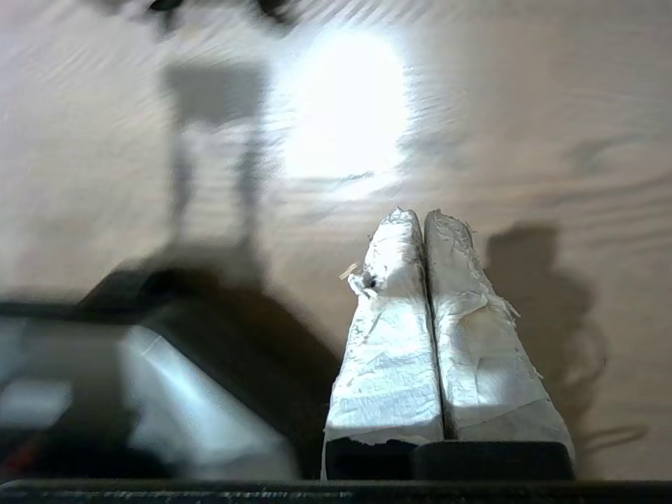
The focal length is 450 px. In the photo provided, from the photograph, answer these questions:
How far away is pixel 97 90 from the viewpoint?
0.608 meters

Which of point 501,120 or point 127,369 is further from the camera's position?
point 501,120

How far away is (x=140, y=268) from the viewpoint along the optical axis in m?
0.641

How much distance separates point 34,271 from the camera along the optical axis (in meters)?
0.674

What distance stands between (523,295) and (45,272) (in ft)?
2.134

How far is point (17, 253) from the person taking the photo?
674 mm

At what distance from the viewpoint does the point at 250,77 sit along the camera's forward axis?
56.7 centimetres

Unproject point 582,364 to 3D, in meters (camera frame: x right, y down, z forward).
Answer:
(0.317, 0.145, 0.549)

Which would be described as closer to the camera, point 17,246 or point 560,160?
point 560,160

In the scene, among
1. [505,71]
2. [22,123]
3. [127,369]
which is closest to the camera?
[127,369]

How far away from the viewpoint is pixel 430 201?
0.549m

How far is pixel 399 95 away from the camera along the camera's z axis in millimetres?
536

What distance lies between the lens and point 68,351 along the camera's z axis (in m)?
0.373

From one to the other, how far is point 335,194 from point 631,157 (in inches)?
13.95

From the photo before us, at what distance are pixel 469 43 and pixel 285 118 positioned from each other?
0.236 meters

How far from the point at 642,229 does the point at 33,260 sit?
0.804 m

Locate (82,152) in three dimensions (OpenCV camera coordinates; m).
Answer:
(-0.331, -0.130, 0.627)

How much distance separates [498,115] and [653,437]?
1.531 ft

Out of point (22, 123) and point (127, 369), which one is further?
point (22, 123)

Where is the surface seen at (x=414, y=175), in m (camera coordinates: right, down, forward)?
(0.096, -0.093, 0.547)

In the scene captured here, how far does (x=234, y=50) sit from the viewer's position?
1.855 feet

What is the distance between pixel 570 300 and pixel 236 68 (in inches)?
19.77

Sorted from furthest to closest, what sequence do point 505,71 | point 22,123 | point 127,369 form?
point 22,123 → point 505,71 → point 127,369
